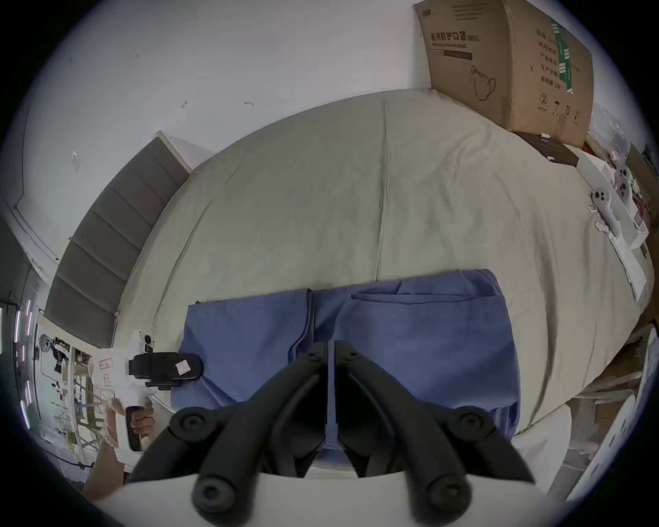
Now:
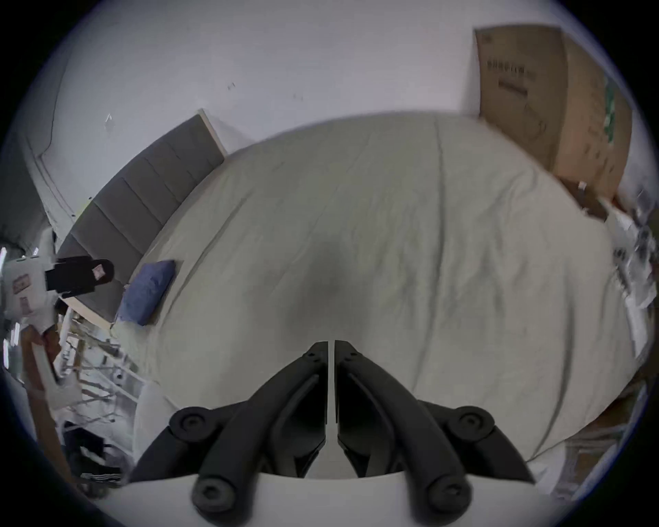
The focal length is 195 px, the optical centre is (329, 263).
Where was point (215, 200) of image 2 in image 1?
[182, 216]
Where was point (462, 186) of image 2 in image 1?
[405, 155]
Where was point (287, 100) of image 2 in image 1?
[239, 107]
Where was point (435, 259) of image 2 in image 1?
[375, 229]
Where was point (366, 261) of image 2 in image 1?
[309, 243]
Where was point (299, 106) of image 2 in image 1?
[251, 111]
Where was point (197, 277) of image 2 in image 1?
[172, 290]
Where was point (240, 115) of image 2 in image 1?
[197, 129]
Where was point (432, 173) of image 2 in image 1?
[375, 149]
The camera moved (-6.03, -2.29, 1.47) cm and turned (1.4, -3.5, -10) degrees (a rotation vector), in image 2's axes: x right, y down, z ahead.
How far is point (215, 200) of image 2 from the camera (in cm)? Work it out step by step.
Same point in image 1: (182, 216)
Lens distortion: too large to triangulate
Estimated depth ≈ 58.0 cm
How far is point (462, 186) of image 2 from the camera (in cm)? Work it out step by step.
Same point in image 1: (405, 155)
Lens distortion: too large to triangulate
Estimated depth ≈ 31.6 cm
